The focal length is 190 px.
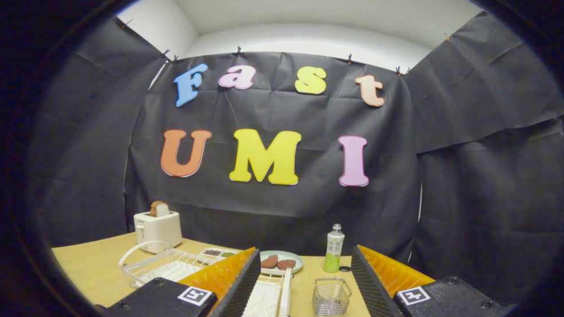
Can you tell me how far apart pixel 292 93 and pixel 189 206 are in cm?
93.6

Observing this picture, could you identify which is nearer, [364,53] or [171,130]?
[171,130]

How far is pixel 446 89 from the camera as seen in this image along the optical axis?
65.6cm

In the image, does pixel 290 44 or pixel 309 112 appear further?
pixel 290 44

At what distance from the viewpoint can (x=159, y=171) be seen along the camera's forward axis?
924 millimetres

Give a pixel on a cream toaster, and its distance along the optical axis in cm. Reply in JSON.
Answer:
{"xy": [157, 227], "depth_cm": 53.7}

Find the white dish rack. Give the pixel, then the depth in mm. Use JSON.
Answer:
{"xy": [271, 305], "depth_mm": 301}

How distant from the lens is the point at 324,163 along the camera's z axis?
0.949m

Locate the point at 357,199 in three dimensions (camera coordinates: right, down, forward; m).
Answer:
(0.395, 0.247, 0.898)

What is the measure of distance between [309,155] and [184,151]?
2.312 ft

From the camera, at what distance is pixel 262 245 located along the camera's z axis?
828 mm

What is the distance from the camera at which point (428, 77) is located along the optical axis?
2.625ft

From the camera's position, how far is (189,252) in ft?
1.961

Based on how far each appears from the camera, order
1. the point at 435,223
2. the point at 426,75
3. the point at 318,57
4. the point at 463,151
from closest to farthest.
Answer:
the point at 463,151 → the point at 435,223 → the point at 426,75 → the point at 318,57

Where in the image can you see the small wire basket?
(331, 298)

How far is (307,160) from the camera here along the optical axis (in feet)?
3.133

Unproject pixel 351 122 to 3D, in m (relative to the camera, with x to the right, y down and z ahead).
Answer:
(0.401, -0.254, 1.021)

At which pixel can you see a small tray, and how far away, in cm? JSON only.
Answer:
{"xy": [219, 252], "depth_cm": 64.6}

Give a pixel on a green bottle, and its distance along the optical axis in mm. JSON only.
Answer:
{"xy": [333, 247], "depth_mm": 551}

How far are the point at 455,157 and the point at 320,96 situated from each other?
0.867 m

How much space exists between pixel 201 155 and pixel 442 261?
1.411m

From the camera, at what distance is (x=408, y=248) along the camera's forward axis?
0.781 meters
